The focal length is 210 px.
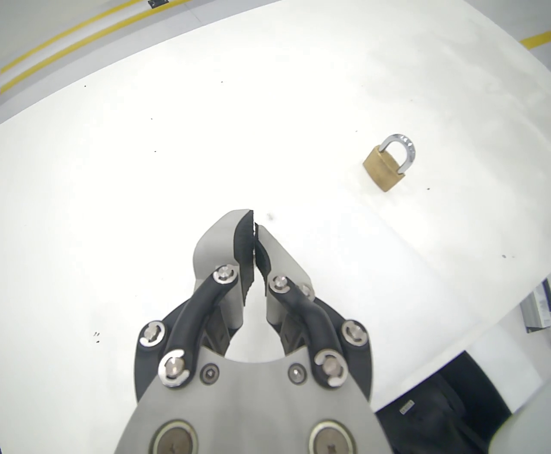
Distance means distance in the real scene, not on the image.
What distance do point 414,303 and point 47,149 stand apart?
518 millimetres

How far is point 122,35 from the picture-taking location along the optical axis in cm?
123.1

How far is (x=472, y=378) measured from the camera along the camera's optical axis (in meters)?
0.407

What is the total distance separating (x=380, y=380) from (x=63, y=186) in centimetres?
43.7

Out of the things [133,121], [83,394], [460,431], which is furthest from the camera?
[460,431]

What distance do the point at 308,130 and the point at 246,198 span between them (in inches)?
4.94

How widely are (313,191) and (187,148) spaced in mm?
172

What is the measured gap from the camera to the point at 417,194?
0.776 ft

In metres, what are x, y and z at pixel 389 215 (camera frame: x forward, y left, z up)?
(0.230, -0.147, 0.016)

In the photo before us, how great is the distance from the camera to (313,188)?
0.801 feet

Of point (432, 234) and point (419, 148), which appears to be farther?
point (419, 148)

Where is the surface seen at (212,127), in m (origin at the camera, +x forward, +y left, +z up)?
(0.277, 0.066, 0.140)

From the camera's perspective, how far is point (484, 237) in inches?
8.60

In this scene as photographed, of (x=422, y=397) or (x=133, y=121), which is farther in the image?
(x=422, y=397)

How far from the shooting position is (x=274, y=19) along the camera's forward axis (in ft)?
1.112

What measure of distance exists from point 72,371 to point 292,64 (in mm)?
485

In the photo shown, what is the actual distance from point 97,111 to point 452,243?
50.8 centimetres

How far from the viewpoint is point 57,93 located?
1.039 feet

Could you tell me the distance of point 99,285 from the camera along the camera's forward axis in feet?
0.736

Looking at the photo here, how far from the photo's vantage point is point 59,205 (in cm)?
25.6

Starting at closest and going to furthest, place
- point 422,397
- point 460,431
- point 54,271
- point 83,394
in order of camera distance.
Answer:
point 83,394 → point 54,271 → point 460,431 → point 422,397

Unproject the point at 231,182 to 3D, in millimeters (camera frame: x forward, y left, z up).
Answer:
(252, 35, 58)

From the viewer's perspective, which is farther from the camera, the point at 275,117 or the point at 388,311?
the point at 275,117
